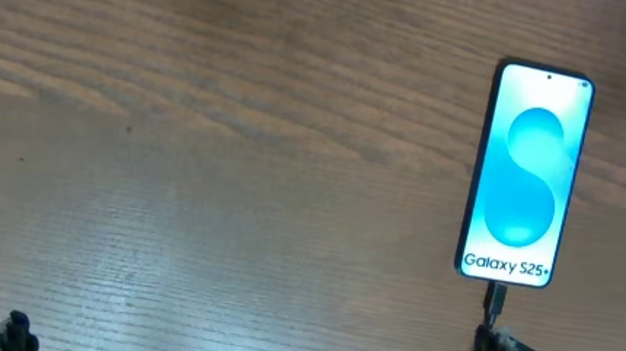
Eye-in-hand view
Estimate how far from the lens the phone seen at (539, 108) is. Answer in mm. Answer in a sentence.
Along the camera's viewing axis, the phone seen at (539, 108) is 336 millimeters out.
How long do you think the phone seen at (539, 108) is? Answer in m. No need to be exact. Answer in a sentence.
The longest side of the phone seen at (539, 108) is approximately 0.16 meters.
